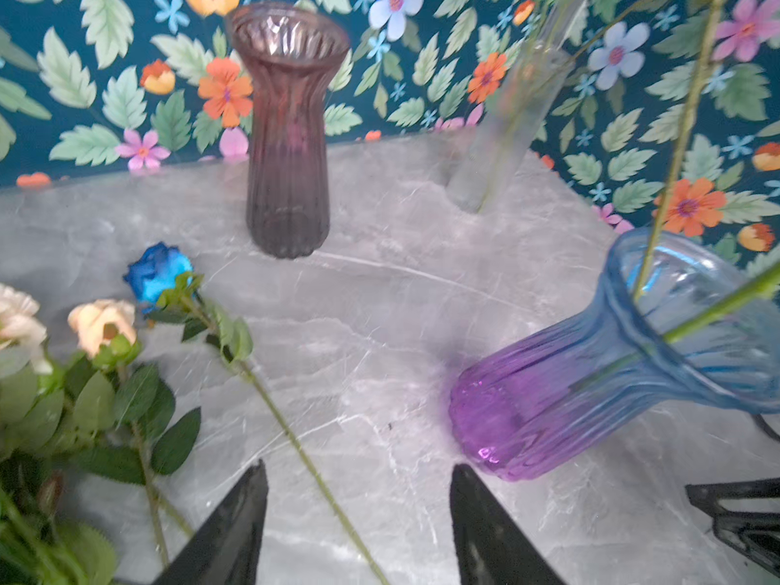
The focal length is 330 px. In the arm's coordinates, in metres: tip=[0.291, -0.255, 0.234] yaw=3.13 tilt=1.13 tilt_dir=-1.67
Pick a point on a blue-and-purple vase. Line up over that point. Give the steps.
Blue-and-purple vase: at (623, 365)
Spot straight below the gripper: (309, 540)
Gap right in the picture: about 0.146 m
Gap up in the picture: about 0.060 m
Picture right, in the arm's axes = (cos(yaw), sin(yaw)) = (cos(3.13), sin(3.13)) = (-1.000, 0.012)
Picture up, in the arm's axes = (-sin(yaw), cos(yaw)) = (-0.012, -1.000)
Move = gap right * picture right + gap up * picture up = 0.146 * (-1.000, 0.012) + 0.060 * (-0.012, -1.000) = (-0.147, -0.058) m
New position = tip + move = (0.291, -0.255) + (-0.147, -0.058) = (0.144, -0.313) m
Length of the move = sqrt((-0.147)^2 + (-0.058)^2) = 0.158 m
Already lined up (within 0.02 m)? 0.158 >= 0.02, so no
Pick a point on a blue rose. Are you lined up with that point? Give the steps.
Blue rose: at (159, 270)
Spot straight below the gripper: (309, 540)
Gap right in the picture: about -0.157 m
Gap up in the picture: about 0.186 m
Picture right, in the arm's axes = (cos(yaw), sin(yaw)) = (cos(3.13), sin(3.13)) = (-1.000, 0.012)
Picture up, in the arm's axes = (-sin(yaw), cos(yaw)) = (-0.012, -1.000)
Move = gap right * picture right + gap up * picture up = -0.157 * (-1.000, 0.012) + 0.186 * (-0.012, -1.000) = (0.155, -0.188) m
New position = tip + move = (0.291, -0.255) + (0.155, -0.188) = (0.446, -0.443) m
Length of the move = sqrt(0.155^2 + (-0.188)^2) = 0.244 m
Lined up (within 0.02 m)? 0.244 >= 0.02, so no
